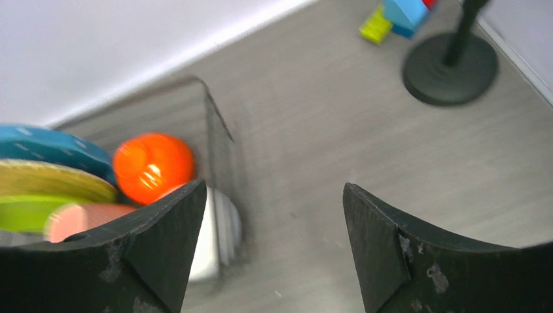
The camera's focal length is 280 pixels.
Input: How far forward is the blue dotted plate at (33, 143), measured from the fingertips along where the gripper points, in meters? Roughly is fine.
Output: 0.13 m.
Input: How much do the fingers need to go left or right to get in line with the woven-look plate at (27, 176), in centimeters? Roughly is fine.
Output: 27 cm to the left.
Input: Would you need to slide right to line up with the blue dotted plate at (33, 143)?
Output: No.
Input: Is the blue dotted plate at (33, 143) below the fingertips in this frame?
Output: No.
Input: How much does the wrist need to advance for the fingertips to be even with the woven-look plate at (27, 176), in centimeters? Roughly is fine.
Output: 10 cm.
